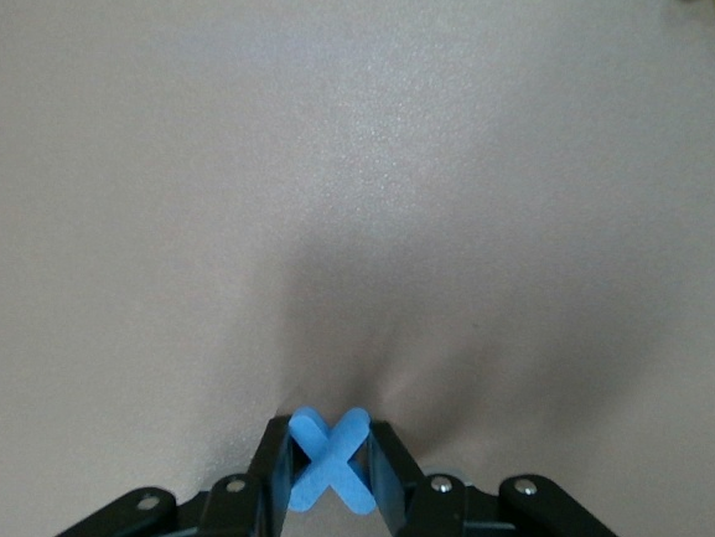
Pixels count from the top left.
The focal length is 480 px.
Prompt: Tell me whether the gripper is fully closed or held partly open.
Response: The gripper is held partly open, with something between its fingers.

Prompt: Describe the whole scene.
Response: A black two-fingered gripper with silver screws reaches in from the bottom of the view and holds a blue X-shaped piece. Behind it is a plain, greyish surface with soft shadows and a faint shine.

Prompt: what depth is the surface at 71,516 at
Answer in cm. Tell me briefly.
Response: 16.5 cm, roughly.

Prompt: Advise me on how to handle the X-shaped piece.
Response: Hold it with gentle, even pressure from both sides so that it doesn't twist or slip out.

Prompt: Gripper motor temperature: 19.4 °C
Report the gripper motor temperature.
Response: The gripper motor temperature is 19.4 °C.

